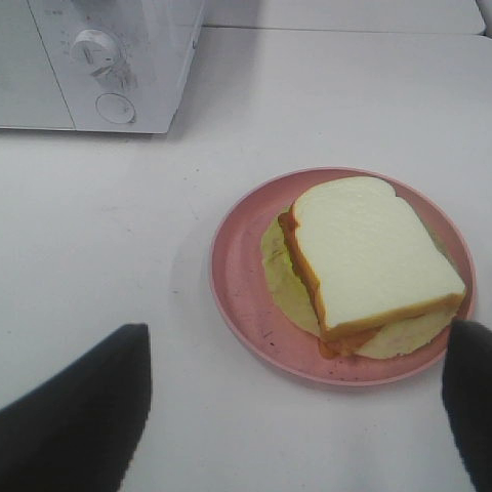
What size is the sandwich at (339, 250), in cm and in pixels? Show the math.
Physical span ≈ 14.6 cm
Endpoints: (298, 198), (417, 347)
Span in the image = √((417 - 298)² + (347 - 198)²) = 191 px
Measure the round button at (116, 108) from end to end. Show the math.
Physical span ≈ 3.5 cm
Endpoints: (96, 108), (133, 108)
Span in the image = 133 - 96 = 37 px
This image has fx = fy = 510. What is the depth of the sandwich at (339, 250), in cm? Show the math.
Distance from the camera = focal length · physical span / span in the image = 510 · 14.6 / 191 = 39.0 cm
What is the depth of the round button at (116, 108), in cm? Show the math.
Distance from the camera = focal length · physical span / span in the image = 510 · 3.5 / 37 = 48.2 cm
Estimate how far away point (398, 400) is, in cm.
36.2
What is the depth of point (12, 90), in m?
0.480
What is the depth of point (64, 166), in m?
0.507
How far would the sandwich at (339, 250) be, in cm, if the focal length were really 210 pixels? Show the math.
Distance from the camera = focal length · physical span / span in the image = 210 · 14.6 / 191 = 16.1 cm
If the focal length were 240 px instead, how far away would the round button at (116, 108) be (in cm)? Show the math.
Distance from the camera = focal length · physical span / span in the image = 240 · 3.5 / 37 = 22.7 cm
